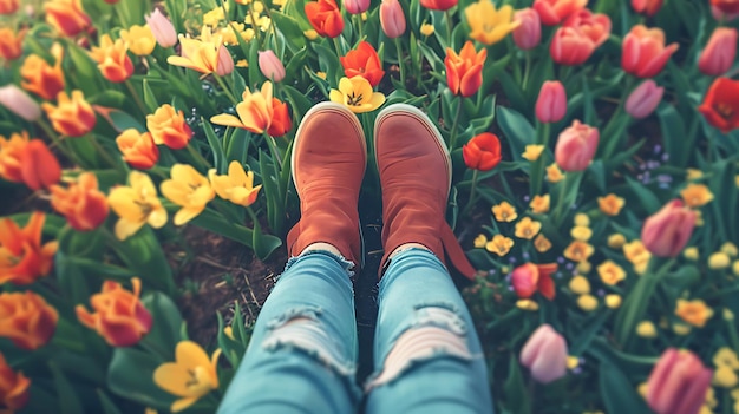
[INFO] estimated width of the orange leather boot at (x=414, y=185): 10.6cm.
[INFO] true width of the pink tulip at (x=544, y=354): 4.4cm.
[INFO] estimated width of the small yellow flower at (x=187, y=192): 6.5cm.
